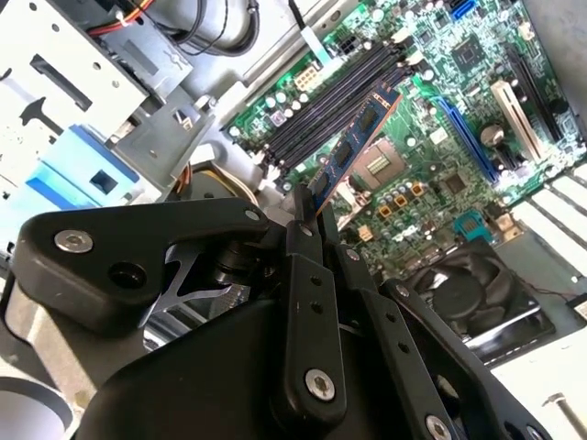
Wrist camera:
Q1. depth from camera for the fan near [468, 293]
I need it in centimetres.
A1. approx. 29.5 cm

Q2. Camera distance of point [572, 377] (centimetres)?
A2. approx. 52.8 cm

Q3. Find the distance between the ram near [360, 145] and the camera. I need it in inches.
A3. approx. 5.2 in

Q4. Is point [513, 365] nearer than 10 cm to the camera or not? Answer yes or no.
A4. no

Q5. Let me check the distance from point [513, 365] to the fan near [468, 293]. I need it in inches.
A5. approx. 2.4 in

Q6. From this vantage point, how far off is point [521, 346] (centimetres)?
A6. approx. 25.6 cm

